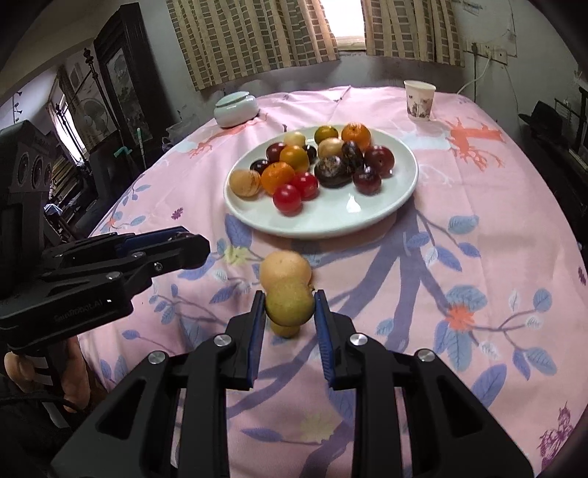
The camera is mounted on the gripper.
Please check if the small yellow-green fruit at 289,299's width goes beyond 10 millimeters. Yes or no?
Yes.
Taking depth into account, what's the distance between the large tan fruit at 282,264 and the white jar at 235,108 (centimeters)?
Approx. 56 centimeters.
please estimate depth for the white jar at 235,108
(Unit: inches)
Approx. 22 inches.
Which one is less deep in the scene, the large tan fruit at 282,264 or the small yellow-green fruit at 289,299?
The small yellow-green fruit.
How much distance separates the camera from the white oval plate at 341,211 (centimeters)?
Approx. 25 centimeters.
